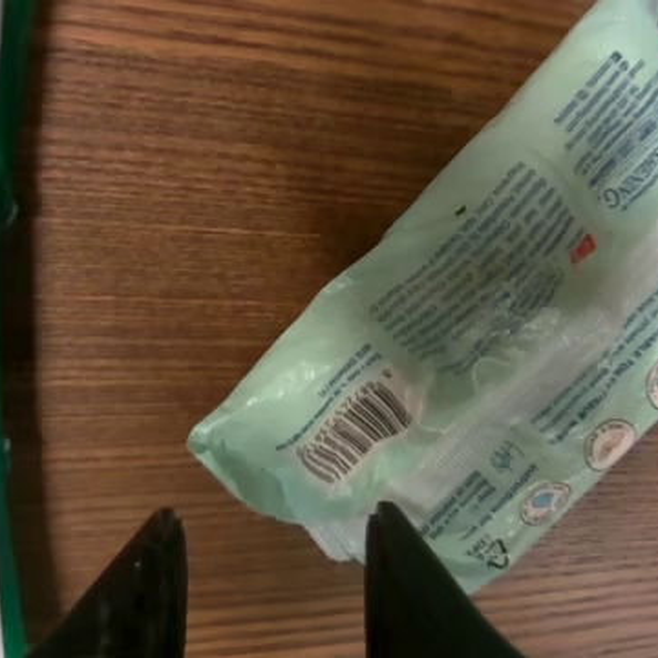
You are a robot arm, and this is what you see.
The barcode closer than 1.7 cm to the fingertips?
no

What would it take, sideways and vertically, for the arm to point at the pale green packet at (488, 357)? Reply in plain English.
Jog 4 cm to the right and 1 cm up.

